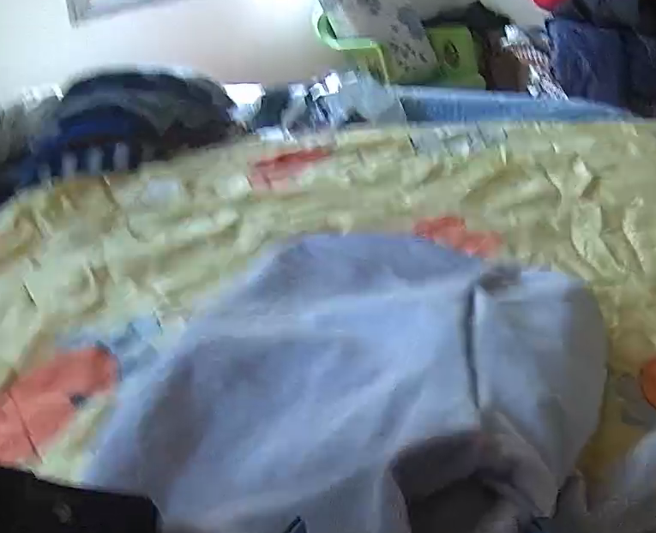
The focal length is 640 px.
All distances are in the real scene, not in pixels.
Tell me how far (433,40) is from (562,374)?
2.347 m

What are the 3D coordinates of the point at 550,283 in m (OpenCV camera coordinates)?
(0.098, 0.006, 0.272)

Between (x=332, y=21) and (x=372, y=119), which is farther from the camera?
(x=332, y=21)

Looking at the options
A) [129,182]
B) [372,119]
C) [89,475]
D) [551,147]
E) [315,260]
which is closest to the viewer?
[89,475]

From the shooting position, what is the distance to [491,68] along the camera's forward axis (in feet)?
7.839

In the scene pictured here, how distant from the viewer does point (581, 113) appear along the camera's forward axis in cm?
68.7

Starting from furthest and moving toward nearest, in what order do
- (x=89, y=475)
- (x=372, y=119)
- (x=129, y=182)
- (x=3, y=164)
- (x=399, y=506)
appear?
(x=3, y=164), (x=372, y=119), (x=129, y=182), (x=89, y=475), (x=399, y=506)

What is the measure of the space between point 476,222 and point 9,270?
17.06 inches

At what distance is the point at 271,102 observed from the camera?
4.184 ft

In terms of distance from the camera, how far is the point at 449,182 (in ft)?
1.734

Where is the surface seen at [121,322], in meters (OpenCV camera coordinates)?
(-0.130, 0.031, 0.387)

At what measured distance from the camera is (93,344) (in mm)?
370

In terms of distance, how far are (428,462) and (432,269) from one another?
0.576 feet

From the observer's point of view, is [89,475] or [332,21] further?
[332,21]

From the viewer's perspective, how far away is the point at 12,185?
3.301 ft

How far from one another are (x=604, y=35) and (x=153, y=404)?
1.437 metres

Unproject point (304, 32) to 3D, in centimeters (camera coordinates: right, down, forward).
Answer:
(-11.2, -93.5, 244.1)

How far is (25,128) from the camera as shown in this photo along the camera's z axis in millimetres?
1199

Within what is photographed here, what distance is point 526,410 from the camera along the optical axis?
176 millimetres

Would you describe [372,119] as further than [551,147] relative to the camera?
Yes

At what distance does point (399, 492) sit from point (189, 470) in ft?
0.280

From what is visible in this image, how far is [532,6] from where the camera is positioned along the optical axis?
2353 millimetres

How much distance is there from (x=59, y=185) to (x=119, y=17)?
5.221ft
